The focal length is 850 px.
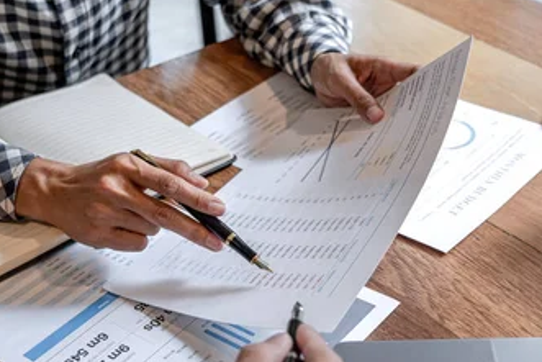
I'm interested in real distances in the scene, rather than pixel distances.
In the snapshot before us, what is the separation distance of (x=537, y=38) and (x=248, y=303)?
1.94 ft

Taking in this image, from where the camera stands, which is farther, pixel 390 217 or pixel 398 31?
pixel 398 31

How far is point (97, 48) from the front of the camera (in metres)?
1.24

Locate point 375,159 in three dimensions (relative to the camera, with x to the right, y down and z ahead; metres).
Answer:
(0.10, -0.02, 0.84)

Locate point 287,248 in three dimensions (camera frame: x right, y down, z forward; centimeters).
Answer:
(1, 6, 76)

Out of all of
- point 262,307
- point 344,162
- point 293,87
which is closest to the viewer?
point 262,307

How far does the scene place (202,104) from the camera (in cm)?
102

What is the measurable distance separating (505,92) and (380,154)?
0.22m

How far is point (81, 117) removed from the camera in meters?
0.99

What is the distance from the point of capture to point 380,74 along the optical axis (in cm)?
96

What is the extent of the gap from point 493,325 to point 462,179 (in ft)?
0.68

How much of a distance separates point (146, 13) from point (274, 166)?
20.0 inches

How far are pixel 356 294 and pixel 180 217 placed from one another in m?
0.19

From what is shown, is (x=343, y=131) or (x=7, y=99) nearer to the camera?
(x=343, y=131)

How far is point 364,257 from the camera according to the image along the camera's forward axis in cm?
71

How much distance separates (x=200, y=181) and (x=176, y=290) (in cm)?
12

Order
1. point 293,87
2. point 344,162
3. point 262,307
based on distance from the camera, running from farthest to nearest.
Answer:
point 293,87 > point 344,162 > point 262,307

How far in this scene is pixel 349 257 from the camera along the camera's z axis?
0.72 metres

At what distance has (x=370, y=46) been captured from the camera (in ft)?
3.57

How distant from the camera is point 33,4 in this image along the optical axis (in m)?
1.12

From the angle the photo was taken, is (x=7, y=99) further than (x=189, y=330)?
Yes

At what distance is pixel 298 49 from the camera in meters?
1.02

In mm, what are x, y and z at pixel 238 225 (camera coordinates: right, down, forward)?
(-31, 42, 813)
